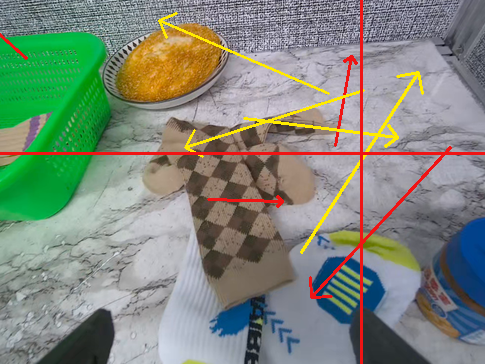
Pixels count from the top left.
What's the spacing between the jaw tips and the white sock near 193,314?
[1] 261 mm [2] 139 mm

[2]

